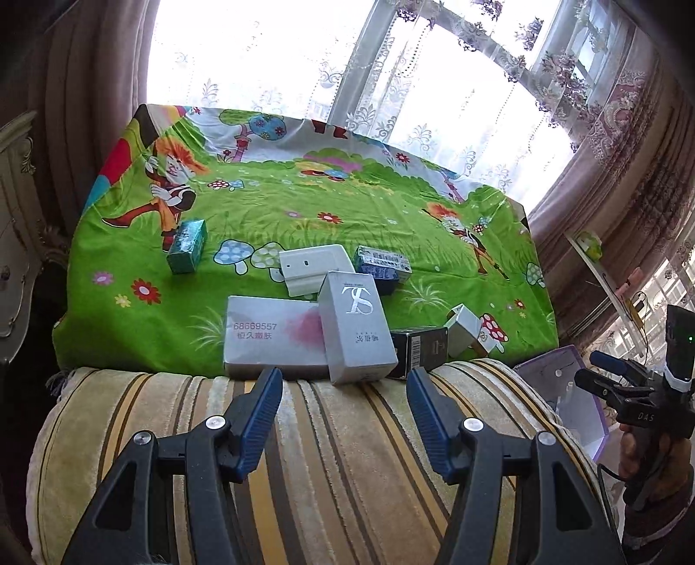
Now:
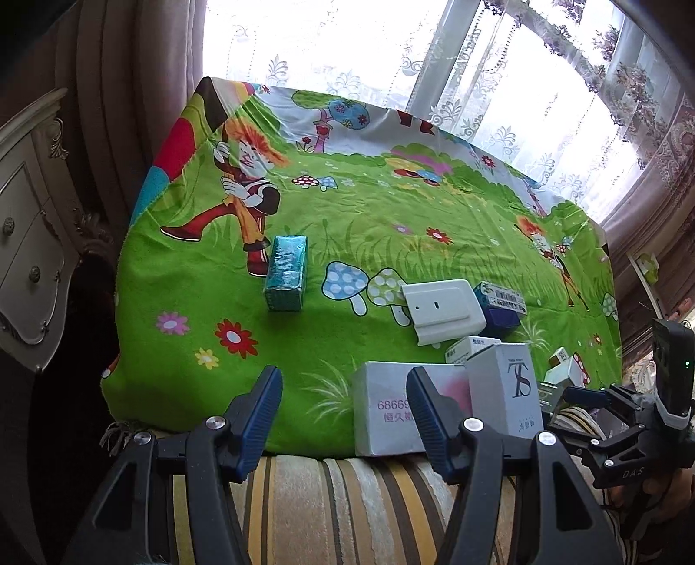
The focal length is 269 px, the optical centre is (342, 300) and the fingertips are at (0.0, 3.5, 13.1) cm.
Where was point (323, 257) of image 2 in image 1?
[220, 237]
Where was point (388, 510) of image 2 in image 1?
[226, 400]
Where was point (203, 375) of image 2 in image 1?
[118, 311]
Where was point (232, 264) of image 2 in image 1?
[150, 244]
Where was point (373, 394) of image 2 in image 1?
[231, 319]
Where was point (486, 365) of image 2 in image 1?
[326, 293]
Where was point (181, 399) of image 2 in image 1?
[102, 329]
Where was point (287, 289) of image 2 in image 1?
[181, 252]
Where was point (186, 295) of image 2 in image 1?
[114, 261]
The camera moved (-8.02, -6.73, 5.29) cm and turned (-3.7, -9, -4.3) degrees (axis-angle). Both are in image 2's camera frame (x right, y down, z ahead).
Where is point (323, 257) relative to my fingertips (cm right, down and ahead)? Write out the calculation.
Match in image 1: (220, 237)
Lens distortion: too large to triangulate
Depth by eye ~ 27.5 cm
Right of the camera = (x - centre x) * depth / focal length = (323 - 342) * 27.5 / 269 = -1.9 cm
Down from the camera = (y - centre y) * depth / focal length = (257 - 300) * 27.5 / 269 = -4.4 cm
Offset = (right, down, depth) - fingertips = (-1.9, -4.4, 27.5) - (0.0, 3.5, 13.1) = (-1.9, -7.9, 14.4) cm
Between the fingers? no
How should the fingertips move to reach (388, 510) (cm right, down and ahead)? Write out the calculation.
Match in image 1: (226, 400)
Lens distortion: too large to triangulate
Depth by eye ~ 11.5 cm
Right of the camera ~ 2.6 cm
Down from the camera ~ 11.8 cm
Offset = (right, down, depth) - fingertips = (2.6, 11.8, 11.5) - (0.0, 3.5, 13.1) = (2.6, 8.3, -1.6) cm
Between the fingers? no
